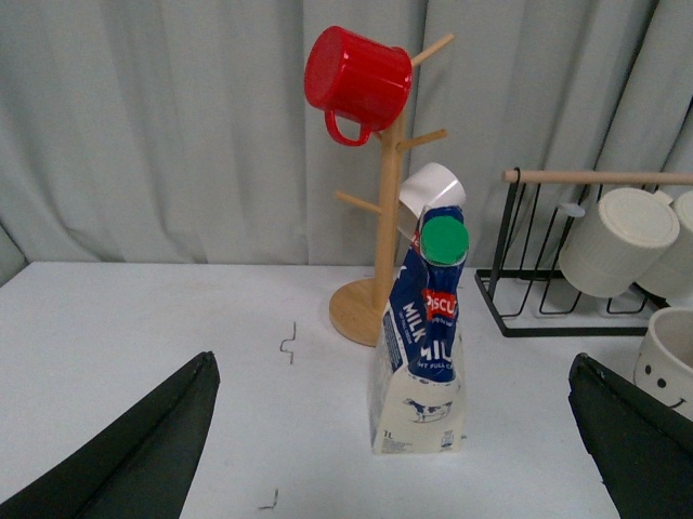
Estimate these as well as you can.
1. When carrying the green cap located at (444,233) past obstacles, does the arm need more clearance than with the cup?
no
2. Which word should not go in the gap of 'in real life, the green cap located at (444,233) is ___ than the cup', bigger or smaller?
bigger
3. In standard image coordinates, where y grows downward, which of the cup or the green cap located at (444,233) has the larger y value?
the green cap
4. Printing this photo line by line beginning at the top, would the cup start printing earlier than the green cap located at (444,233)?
yes
